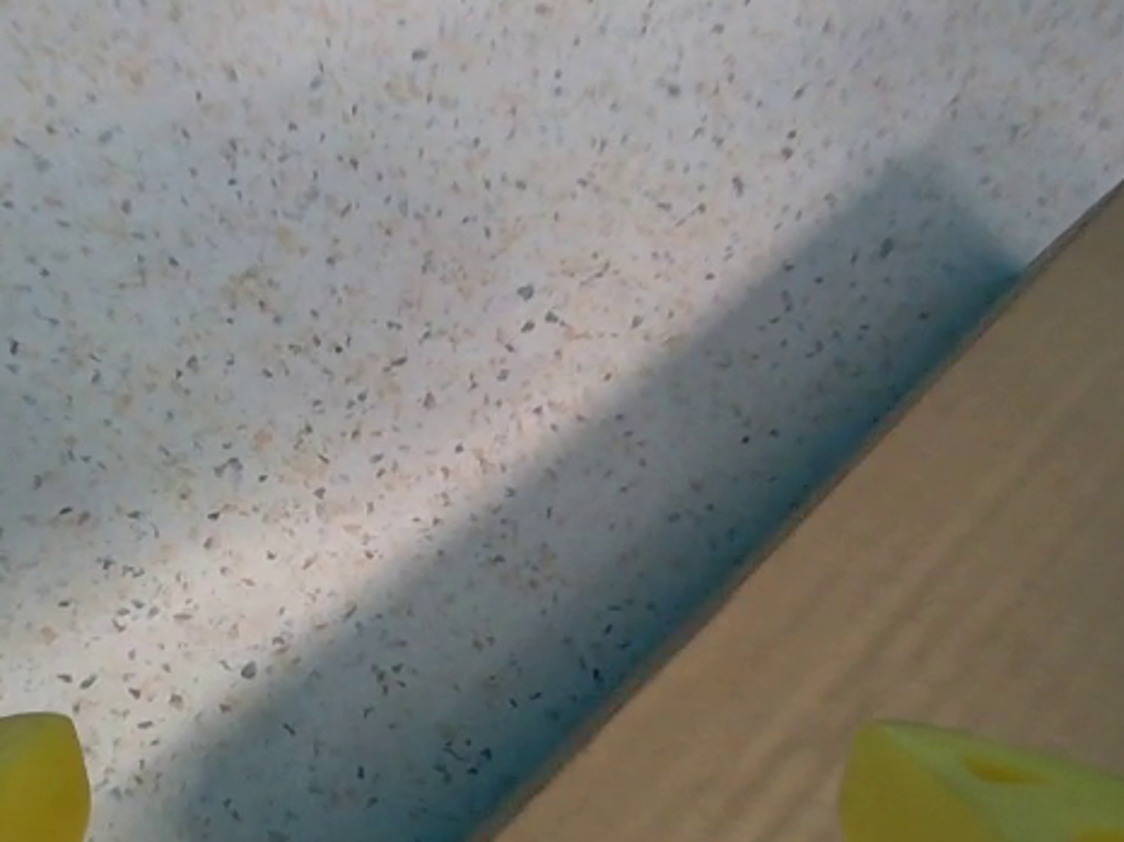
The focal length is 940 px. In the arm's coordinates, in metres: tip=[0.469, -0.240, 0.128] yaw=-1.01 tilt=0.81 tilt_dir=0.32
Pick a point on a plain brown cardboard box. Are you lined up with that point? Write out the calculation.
Plain brown cardboard box: pixel (1004, 577)
Spot straight below the gripper: (334, 740)
Error right in the image ≈ 0.117 m
Error up in the image ≈ 0.030 m
Image right, in the arm's axes = (cos(yaw), sin(yaw)) = (cos(-1.01), sin(-1.01)) = (0.532, -0.847)
Image up, in the arm's axes = (-sin(yaw), cos(yaw)) = (0.847, 0.532)
Move = error right · image right + error up · image up = 0.117 · (0.532, -0.847) + 0.030 · (0.847, 0.532) = (0.088, -0.083) m
New position = tip + move = (0.469, -0.240) + (0.088, -0.083) = (0.557, -0.323) m
Distance to move = √(0.088² + (-0.083)²) = 0.121 m
Lined up (within 0.02 m)? 0.121 ≥ 0.02, so no
